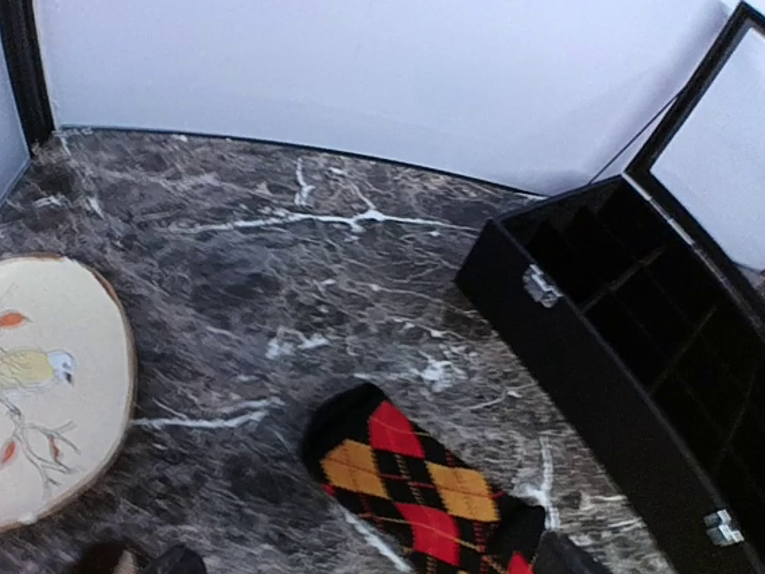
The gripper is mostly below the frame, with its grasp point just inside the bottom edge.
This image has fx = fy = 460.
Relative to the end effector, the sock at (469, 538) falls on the right.
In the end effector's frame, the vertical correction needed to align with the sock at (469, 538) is 14 centimeters down.
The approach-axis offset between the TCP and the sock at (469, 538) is 12 centimeters.
